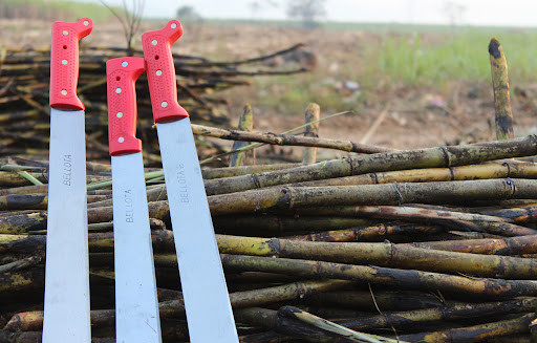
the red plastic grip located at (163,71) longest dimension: 0.5 feet
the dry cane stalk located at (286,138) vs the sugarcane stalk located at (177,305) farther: the dry cane stalk
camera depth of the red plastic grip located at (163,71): 4.0 feet
